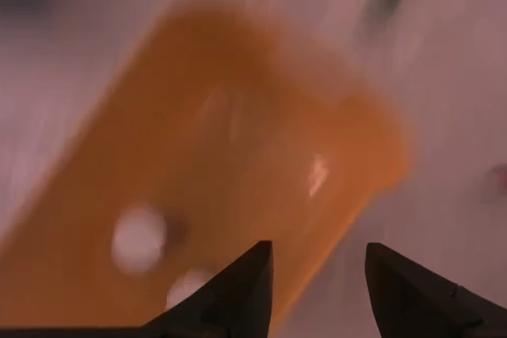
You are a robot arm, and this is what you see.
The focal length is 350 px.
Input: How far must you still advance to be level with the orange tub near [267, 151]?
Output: 0.145 meters.
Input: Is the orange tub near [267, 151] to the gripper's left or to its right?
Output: Left.
